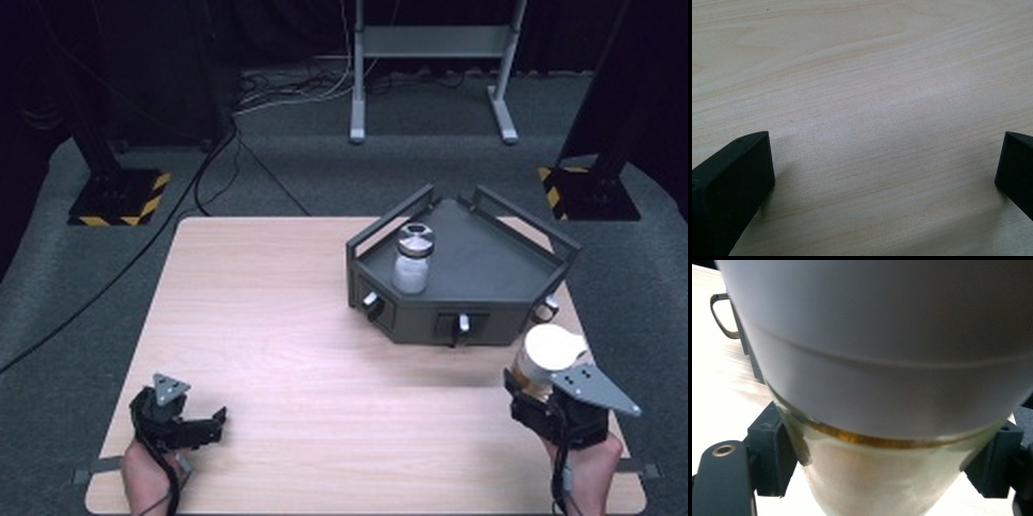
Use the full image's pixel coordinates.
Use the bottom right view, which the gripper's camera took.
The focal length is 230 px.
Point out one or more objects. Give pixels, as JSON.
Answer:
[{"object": "white-lidded jar", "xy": [893, 367]}]

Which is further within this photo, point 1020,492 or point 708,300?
point 708,300

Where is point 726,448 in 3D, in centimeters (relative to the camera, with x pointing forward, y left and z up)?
(6.5, 3.9, -1.7)

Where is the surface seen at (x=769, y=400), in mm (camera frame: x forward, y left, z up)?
(252, 103, -14)

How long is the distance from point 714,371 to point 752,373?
46 millimetres

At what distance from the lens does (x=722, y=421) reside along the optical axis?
0.728ft

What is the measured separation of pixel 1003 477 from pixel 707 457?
89 mm

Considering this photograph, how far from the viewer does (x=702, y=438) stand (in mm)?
205

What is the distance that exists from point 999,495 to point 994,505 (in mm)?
155

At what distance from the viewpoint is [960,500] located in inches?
7.86

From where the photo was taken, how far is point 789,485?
186mm

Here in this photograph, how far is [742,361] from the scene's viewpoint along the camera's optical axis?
296 millimetres

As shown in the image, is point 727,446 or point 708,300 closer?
point 727,446

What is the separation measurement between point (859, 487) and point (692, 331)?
15.07 inches

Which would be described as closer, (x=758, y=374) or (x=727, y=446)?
(x=727, y=446)

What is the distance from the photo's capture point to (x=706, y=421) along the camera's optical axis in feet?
0.720

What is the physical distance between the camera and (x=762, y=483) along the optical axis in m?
0.072

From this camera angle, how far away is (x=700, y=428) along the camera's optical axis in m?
0.213
